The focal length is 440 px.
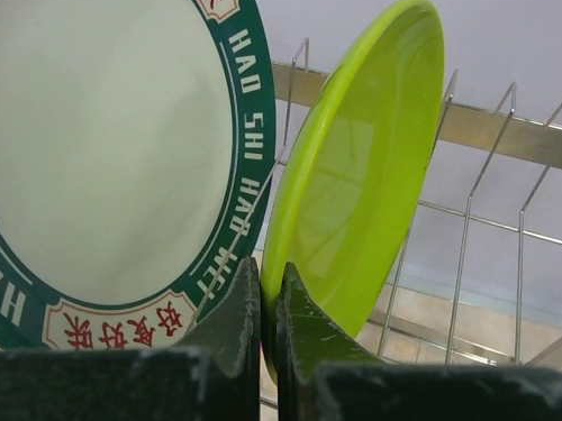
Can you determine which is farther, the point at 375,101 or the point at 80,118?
the point at 375,101

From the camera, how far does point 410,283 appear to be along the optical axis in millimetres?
615

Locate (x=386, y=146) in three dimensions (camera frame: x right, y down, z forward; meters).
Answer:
(0.051, -0.031, 0.216)

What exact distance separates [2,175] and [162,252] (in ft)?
0.279

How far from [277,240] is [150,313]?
0.106 meters

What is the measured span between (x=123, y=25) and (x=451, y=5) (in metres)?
0.277

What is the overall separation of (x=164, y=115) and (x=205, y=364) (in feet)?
0.617

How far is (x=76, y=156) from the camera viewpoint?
0.165m

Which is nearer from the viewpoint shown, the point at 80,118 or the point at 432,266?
the point at 80,118

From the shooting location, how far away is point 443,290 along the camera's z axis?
0.610 metres

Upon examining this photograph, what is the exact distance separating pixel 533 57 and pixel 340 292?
278 mm

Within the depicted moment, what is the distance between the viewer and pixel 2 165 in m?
0.137

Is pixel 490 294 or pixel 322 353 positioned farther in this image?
pixel 490 294

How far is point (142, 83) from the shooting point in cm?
19.2

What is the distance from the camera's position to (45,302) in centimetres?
14.7

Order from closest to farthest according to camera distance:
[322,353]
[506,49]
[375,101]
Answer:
[322,353] → [375,101] → [506,49]

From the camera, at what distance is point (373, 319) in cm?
56.0

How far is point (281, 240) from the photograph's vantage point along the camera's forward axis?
114mm

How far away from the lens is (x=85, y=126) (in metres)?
0.168

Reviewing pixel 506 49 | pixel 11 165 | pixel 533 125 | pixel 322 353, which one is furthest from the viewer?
pixel 506 49

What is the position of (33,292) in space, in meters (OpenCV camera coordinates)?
(-0.083, 0.027, 0.143)

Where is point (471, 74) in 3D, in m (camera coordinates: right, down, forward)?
(0.166, -0.118, 0.385)

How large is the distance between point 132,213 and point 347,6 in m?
0.280
